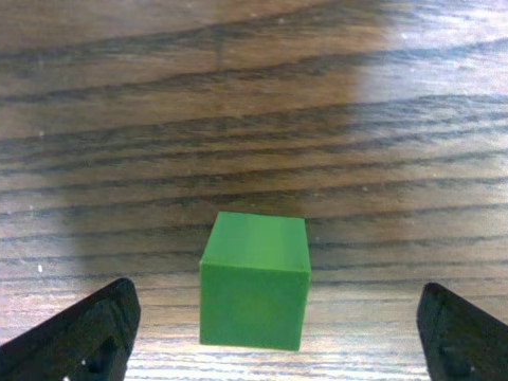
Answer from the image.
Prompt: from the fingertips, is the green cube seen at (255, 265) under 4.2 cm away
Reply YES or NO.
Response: YES

